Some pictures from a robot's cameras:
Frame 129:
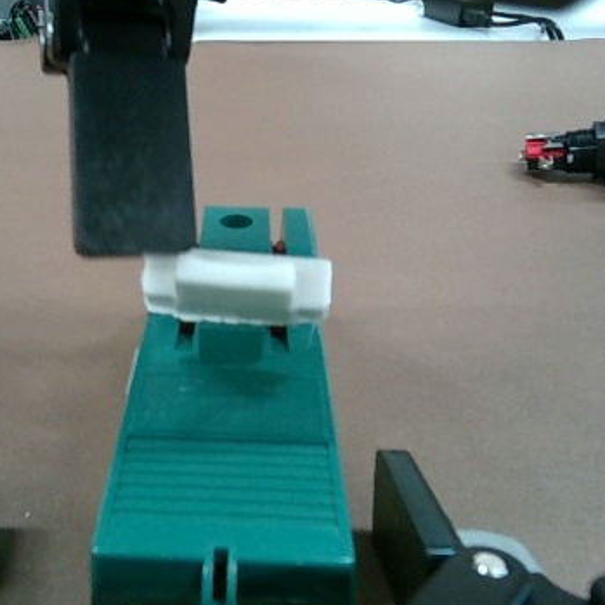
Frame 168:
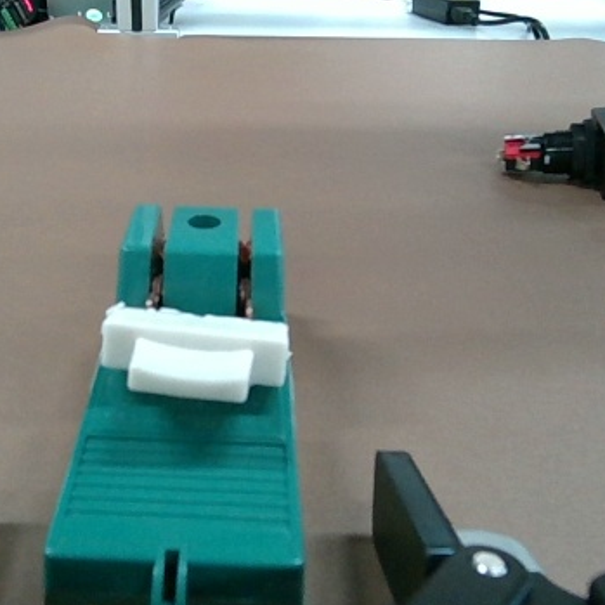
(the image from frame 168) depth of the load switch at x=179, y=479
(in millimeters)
Approximately 124 mm.

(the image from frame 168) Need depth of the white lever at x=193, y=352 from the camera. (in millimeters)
Somewhere near 136 mm.

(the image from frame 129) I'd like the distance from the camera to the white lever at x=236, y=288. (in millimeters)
Maybe 127 mm.

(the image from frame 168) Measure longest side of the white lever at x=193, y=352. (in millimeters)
Estimated 38 mm.

